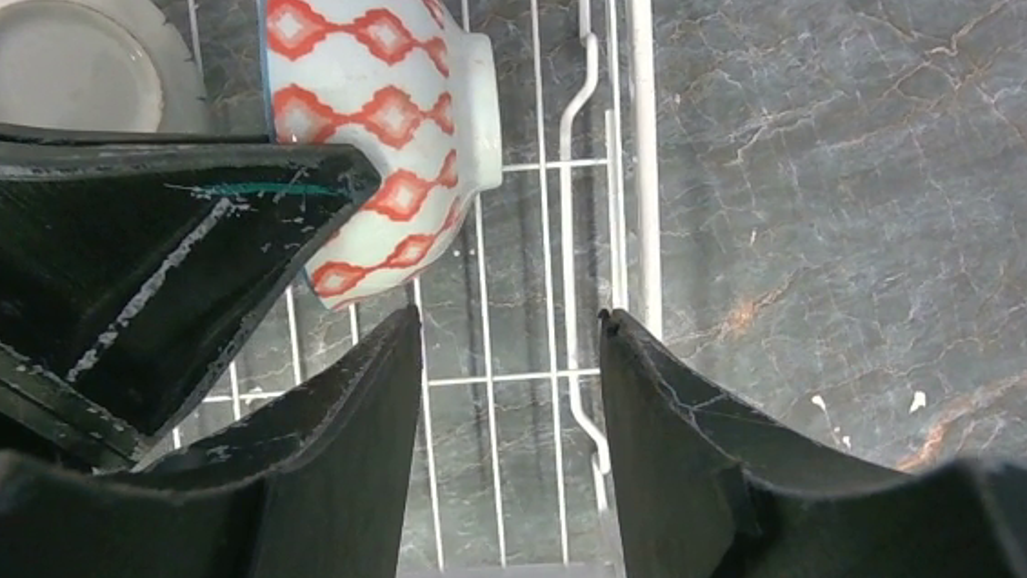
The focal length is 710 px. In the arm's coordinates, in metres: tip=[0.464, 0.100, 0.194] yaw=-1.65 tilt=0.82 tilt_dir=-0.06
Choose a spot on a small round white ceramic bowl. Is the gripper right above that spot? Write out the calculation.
Small round white ceramic bowl: pixel (375, 69)
Where the gripper would land: (516, 263)
Error right in the picture ≈ -0.034 m
Error up in the picture ≈ 0.061 m
Picture right, in the arm's axes = (cos(yaw), sin(yaw)) = (cos(-1.65), sin(-1.65)) = (-0.079, -0.997)
Picture up, in the arm's axes = (-sin(yaw), cos(yaw)) = (0.997, -0.079)
Move = error right · picture right + error up · picture up = -0.034 · (-0.079, -0.997) + 0.061 · (0.997, -0.079) = (0.064, 0.029) m
Target = tip + move = (0.464, 0.100) + (0.064, 0.029) = (0.528, 0.129) m
Distance to move = √(0.064² + 0.029²) = 0.070 m
Lined up (within 0.02 m)? 0.070 ≥ 0.02, so no
